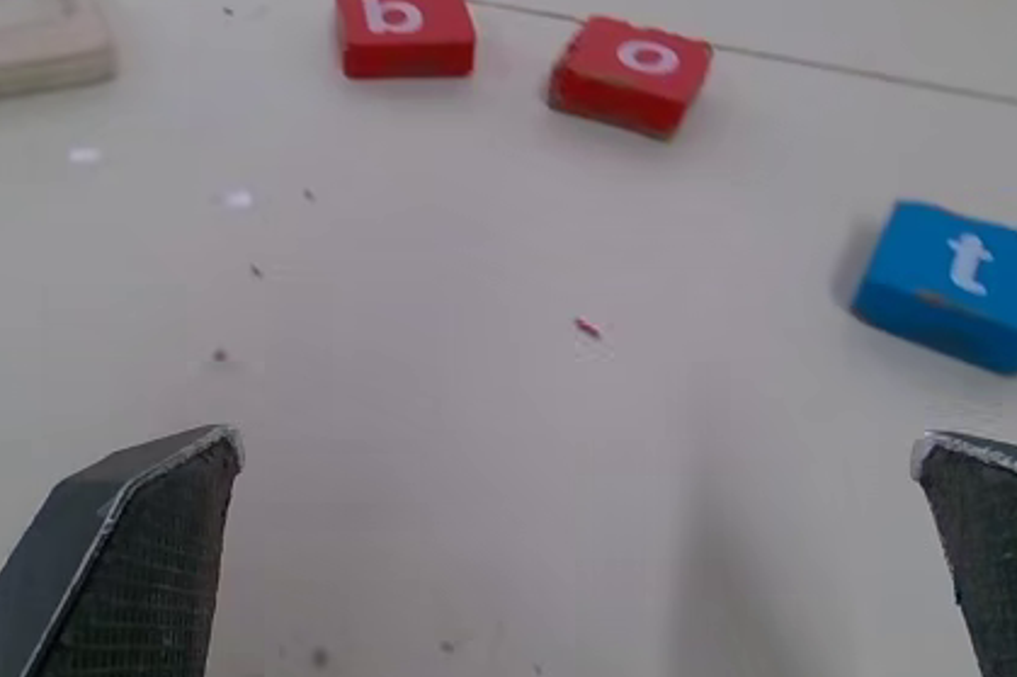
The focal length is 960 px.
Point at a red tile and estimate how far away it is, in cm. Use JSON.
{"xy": [406, 25], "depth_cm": 24.0}
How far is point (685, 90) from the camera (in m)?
0.23
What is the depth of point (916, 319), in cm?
18.2
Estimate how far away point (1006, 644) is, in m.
0.09
